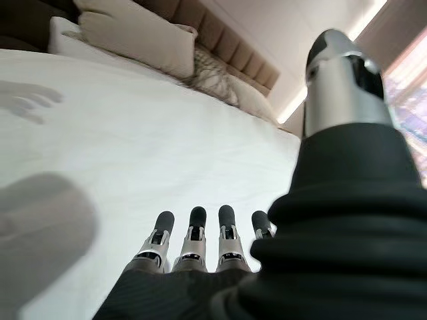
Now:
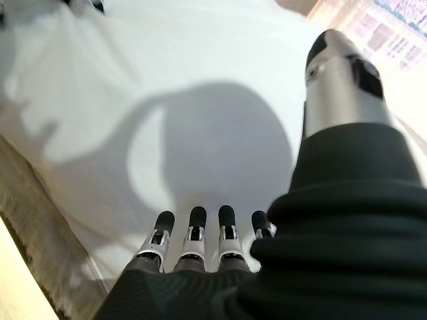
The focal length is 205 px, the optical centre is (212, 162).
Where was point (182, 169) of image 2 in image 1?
out of view
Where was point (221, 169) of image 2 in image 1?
out of view
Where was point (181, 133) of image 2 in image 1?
out of view
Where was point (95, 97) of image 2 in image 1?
out of view
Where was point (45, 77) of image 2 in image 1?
out of view
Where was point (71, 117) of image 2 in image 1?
out of view
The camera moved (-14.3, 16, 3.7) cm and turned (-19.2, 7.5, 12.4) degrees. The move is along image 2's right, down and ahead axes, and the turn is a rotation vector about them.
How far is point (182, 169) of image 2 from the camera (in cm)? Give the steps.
Same point in image 1: out of view, so can't triangulate
Depth by eye ≈ 18.5 cm
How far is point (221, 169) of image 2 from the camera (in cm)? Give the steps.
Same point in image 1: out of view, so can't triangulate
Depth by eye ≈ 19.1 cm
